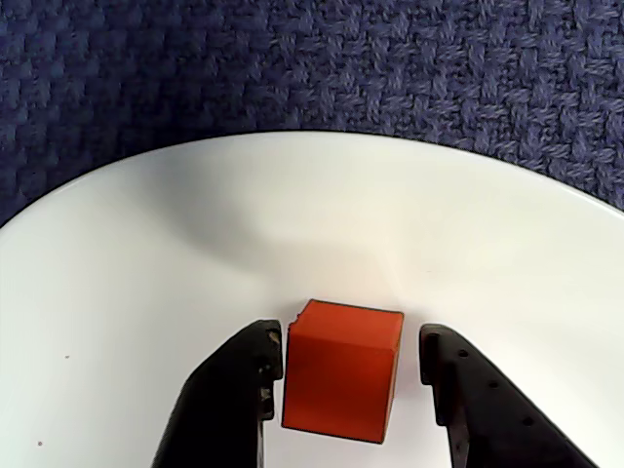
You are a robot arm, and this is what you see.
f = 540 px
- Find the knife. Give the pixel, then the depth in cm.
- No knife in view, so I can't say.
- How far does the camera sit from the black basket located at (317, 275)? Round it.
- I don't see the black basket anywhere in the frame.
- Locate a white plate with one point.
- (195, 253)
- What's the depth to the surface at (549, 383)? Round it.
- Looks like 12 cm.
- From this vantage point, how far off is the surface at (378, 64)? Round it.
- 11 cm, roughly.
